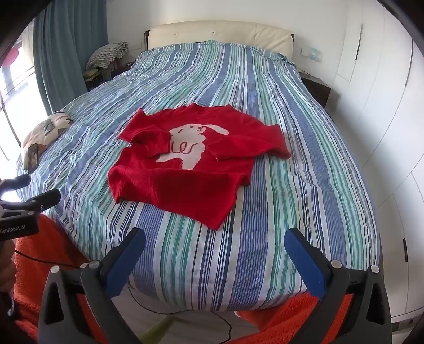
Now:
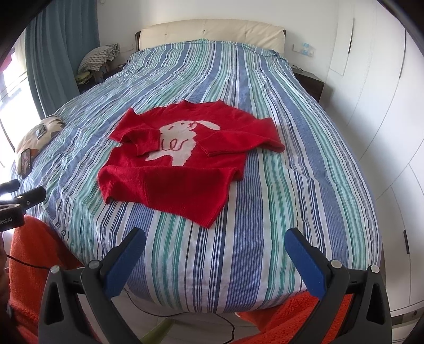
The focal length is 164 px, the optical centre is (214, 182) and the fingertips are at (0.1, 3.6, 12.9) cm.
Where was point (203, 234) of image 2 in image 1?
[211, 235]
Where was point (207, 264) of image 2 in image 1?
[213, 263]
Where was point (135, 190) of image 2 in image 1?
[146, 191]
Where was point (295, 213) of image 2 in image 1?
[298, 218]
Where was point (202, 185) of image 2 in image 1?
[211, 189]
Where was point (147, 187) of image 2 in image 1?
[157, 189]
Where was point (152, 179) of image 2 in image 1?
[163, 181]
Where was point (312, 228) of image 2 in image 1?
[313, 233]
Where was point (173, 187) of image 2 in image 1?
[183, 189]
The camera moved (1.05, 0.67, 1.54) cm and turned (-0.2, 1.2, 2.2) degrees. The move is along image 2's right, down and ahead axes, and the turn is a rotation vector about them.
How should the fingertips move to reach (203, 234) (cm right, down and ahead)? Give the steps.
Match in image 1: (211, 235)
Lens distortion: small
Corrected for the turn = (211, 235) rotated by (0.2, -1.2, -2.2) degrees = (210, 235)
Disparity in x = 210 - 203 = 7 px, too small to triangulate
Depth by eye ≈ 26.8 cm
Right of the camera ≈ -1.8 cm
Down from the camera ≈ 8.8 cm
Offset = (right, down, depth) - fingertips = (-1.8, 8.8, 26.8) - (0.1, 3.6, 12.9) = (-1.9, 5.2, 13.9) cm
Would the fingertips close on that exact spot? no
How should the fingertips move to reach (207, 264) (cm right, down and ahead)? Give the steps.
Match in image 1: (213, 263)
Lens distortion: small
Corrected for the turn = (213, 263) rotated by (0.2, -1.2, -2.2) degrees = (213, 262)
Disparity in x = 213 - 207 = 6 px, too small to triangulate
Depth by eye ≈ 24.0 cm
Right of the camera ≈ -1.2 cm
Down from the camera ≈ 13.2 cm
Offset = (right, down, depth) - fingertips = (-1.2, 13.2, 24.0) - (0.1, 3.6, 12.9) = (-1.3, 9.6, 11.1) cm
Would the fingertips close on that exact spot? no
